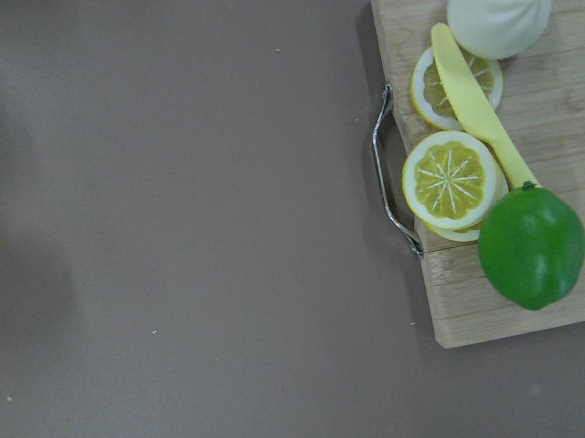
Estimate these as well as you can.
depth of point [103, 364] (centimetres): 27.9
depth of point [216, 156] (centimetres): 28.0
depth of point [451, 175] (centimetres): 25.3
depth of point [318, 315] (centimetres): 28.3
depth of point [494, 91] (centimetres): 26.5
